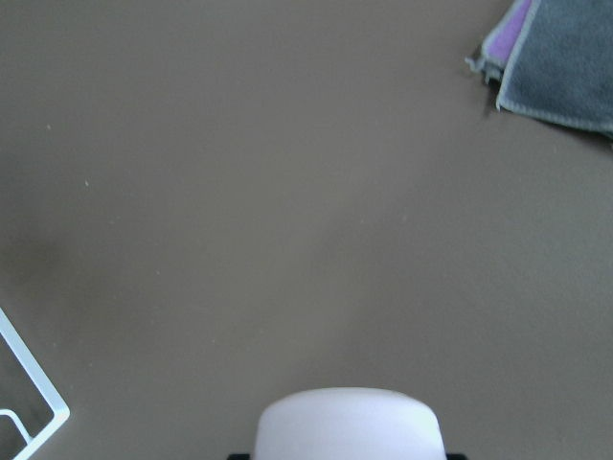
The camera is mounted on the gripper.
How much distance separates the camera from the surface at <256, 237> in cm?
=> It's roughly 32.4 cm from the lens.
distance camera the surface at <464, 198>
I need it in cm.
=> Close to 30.7 cm.
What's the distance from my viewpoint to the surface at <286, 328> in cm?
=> The surface at <286, 328> sits about 30.4 cm away.
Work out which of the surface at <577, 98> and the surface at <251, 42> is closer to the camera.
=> The surface at <577, 98> is the nearer one.
